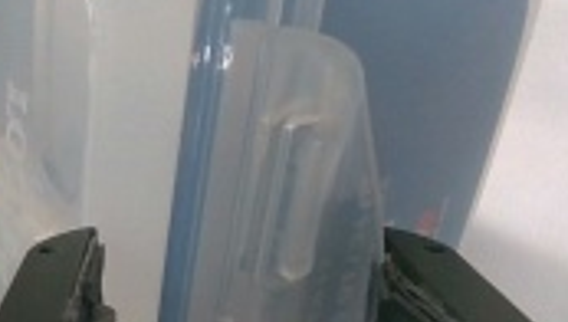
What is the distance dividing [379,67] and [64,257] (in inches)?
1.92

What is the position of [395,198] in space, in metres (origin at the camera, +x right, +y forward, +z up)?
(0.019, 0.129, -0.007)

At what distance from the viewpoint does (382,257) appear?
106 mm

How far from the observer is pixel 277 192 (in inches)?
3.45

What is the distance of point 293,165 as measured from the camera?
3.46 inches

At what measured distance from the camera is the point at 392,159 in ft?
0.38

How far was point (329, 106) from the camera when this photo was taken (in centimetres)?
8.9

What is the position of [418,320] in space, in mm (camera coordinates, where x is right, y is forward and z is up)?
(16, 87, -19)

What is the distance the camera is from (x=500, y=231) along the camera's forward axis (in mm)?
181

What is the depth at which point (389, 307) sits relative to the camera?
0.311 feet

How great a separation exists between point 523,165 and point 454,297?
113 millimetres

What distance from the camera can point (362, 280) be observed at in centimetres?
10.4

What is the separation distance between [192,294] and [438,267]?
0.101 feet

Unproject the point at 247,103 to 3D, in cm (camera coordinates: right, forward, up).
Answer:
(-0.4, 8.2, 0.6)

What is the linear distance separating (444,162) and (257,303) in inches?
2.29

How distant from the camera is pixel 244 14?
3.14 inches

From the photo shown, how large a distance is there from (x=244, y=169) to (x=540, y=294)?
10.8 centimetres
